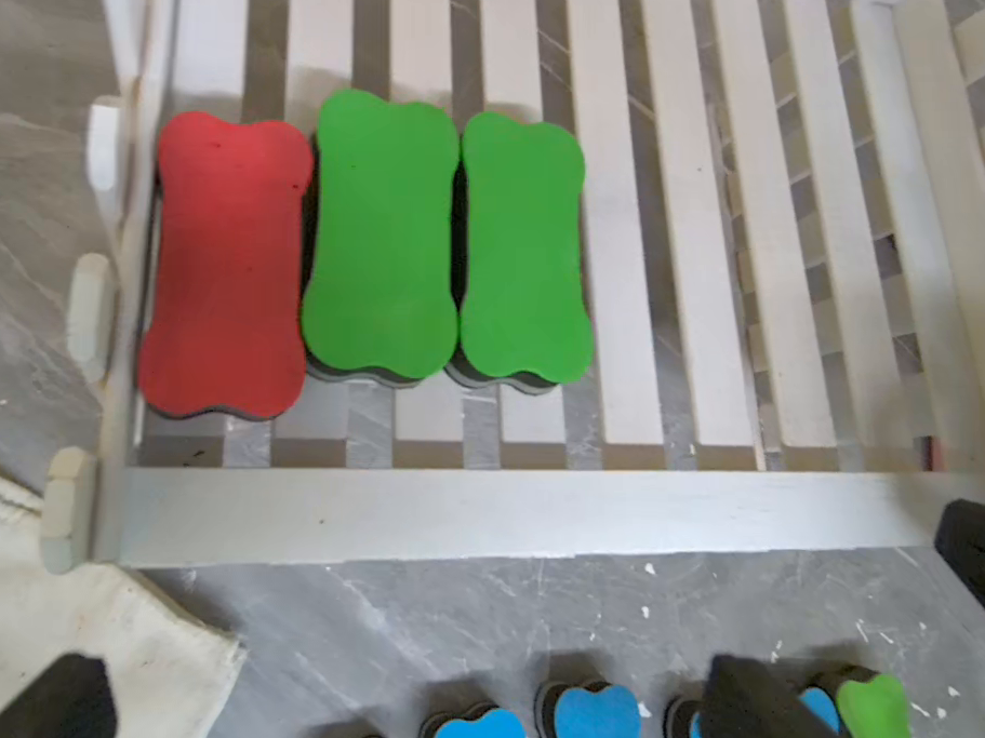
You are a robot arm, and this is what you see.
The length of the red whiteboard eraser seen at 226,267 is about 3in.
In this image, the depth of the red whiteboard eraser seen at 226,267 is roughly 7in.
